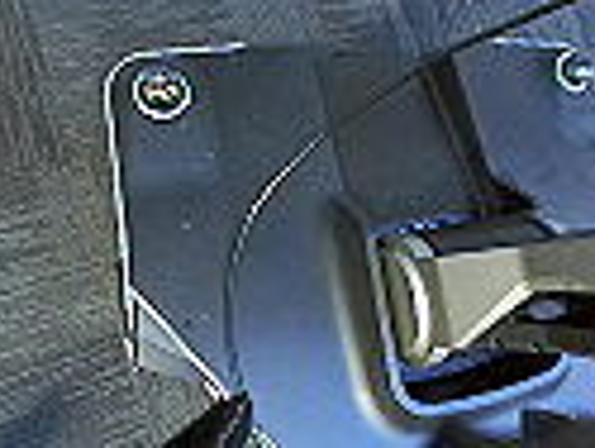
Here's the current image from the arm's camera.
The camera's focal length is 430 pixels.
Is the spot at (249, 64) more in the foreground than the spot at (278, 397)? Answer yes or no.
Answer:
no
Which one is less deep in the scene, the spot at (540, 159) or the spot at (516, 259)?
Answer:
spot at (516, 259)
Estimate depth: the spot at (449, 131). In centimetres, please.
Answer:
55.6
Looking at this photo, what's the depth of the spot at (459, 59), in centimetres?
Answer:
55.2
So how far away from us is the spot at (468, 193) in this picture, in centimetres?
Answer:
53.3
